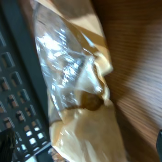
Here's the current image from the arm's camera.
Question: fingertips to the bag at pixel (79, 91), full move in tool frame pls
Reply in plain English.
Answer: In gripper coordinates, the offset from the fingertips to the bag at pixel (79, 91) is 0.6 cm left, 1.8 cm up and 2.6 cm forward.

